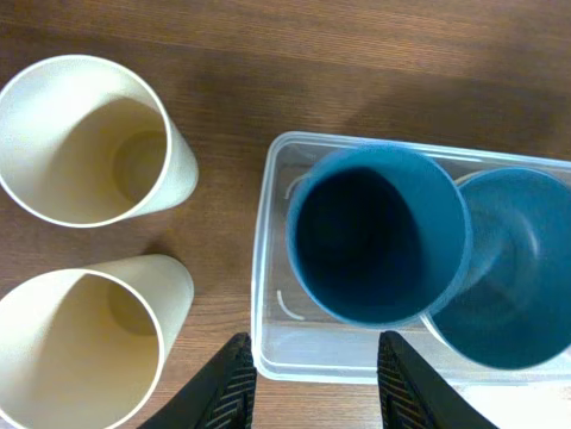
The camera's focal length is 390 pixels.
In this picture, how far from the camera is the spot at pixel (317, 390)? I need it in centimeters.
38.8 cm
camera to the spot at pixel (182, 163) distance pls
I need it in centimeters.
26.7 cm
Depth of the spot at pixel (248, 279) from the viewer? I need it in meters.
0.383 m
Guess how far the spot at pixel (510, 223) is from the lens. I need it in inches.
14.3 in
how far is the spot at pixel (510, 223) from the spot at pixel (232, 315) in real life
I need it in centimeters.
28.9 cm
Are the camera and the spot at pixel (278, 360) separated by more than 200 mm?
yes
